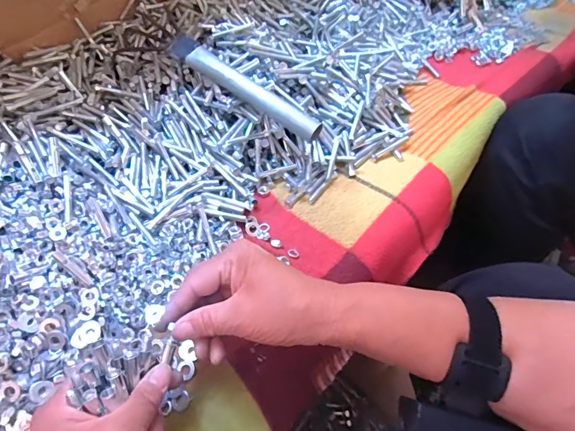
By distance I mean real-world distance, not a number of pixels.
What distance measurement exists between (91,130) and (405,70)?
0.461 m

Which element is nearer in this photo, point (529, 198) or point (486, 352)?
point (486, 352)

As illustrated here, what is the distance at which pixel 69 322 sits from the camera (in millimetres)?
332

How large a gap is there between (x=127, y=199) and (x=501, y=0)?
31.85 inches

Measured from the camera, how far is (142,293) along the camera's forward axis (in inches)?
13.98

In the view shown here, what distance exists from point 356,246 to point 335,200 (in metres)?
0.067

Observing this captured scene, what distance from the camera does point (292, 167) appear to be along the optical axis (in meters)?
0.467

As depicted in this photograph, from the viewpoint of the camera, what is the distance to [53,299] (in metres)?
0.334

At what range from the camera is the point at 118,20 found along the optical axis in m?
0.542

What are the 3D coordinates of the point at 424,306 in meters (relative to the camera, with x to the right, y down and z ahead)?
(0.094, 0.063, 0.276)

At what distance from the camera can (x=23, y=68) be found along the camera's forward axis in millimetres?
447

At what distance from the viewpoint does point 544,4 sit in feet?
2.777

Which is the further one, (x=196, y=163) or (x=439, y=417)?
(x=196, y=163)

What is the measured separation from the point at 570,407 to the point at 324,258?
0.705ft

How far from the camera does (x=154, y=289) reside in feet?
1.173

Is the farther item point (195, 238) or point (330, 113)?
point (330, 113)

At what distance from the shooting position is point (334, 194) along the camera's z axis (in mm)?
460

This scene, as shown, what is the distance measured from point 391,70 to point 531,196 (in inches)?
10.19

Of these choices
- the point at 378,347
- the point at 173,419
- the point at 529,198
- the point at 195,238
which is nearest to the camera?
the point at 378,347

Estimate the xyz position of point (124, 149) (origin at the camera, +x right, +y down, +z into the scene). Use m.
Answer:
(-0.190, -0.077, 0.435)

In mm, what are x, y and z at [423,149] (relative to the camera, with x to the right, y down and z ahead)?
(176, -86, 518)

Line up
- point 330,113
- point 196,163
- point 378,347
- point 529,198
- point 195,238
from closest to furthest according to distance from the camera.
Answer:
1. point 378,347
2. point 195,238
3. point 196,163
4. point 330,113
5. point 529,198

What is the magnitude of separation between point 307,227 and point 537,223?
1.160 feet
